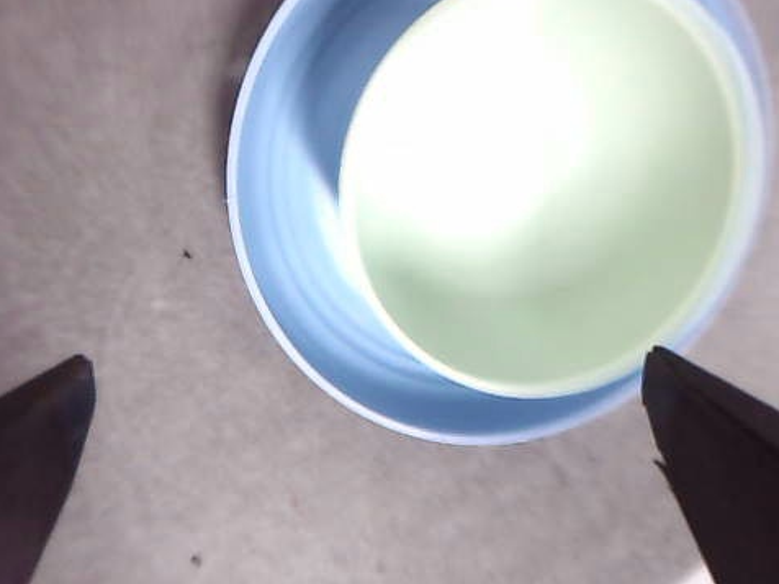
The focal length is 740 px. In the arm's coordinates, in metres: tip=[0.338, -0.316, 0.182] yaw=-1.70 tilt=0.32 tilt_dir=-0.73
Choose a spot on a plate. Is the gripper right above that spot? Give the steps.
Plate: at (297, 177)
Going straight down, the gripper lands at: (300, 236)
Offset right in the image ≈ -0.002 m
Offset up in the image ≈ 0.022 m
Image right, in the arm's axes = (cos(yaw), sin(yaw)) = (cos(-1.70), sin(-1.70)) = (-0.129, -0.992)
Image up, in the arm's axes = (-sin(yaw), cos(yaw)) = (0.992, -0.129)
Move = offset right * image right + offset up * image up = -0.002 * (-0.129, -0.992) + 0.022 * (0.992, -0.129) = (0.022, -0.001) m
New position = tip + move = (0.338, -0.316) + (0.022, -0.001) = (0.360, -0.317) m
Length of the move = sqrt(0.022^2 + (-0.001)^2) = 0.022 m
Lined up (within 0.02 m)? 0.022 >= 0.02, so no
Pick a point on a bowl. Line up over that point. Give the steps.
Bowl: at (549, 169)
Going straight down, the gripper lands at: (300, 236)
Offset right in the image ≈ 0.098 m
Offset up in the image ≈ 0.023 m
Image right, in the arm's axes = (cos(yaw), sin(yaw)) = (cos(-1.70), sin(-1.70)) = (-0.129, -0.992)
Image up, in the arm's axes = (-sin(yaw), cos(yaw)) = (0.992, -0.129)
Move = offset right * image right + offset up * image up = 0.098 * (-0.129, -0.992) + 0.023 * (0.992, -0.129) = (0.010, -0.100) m
New position = tip + move = (0.338, -0.316) + (0.010, -0.100) = (0.348, -0.416) m
Length of the move = sqrt(0.010^2 + (-0.100)^2) = 0.100 m
Already lined up (within 0.02 m)? 0.100 >= 0.02, so no
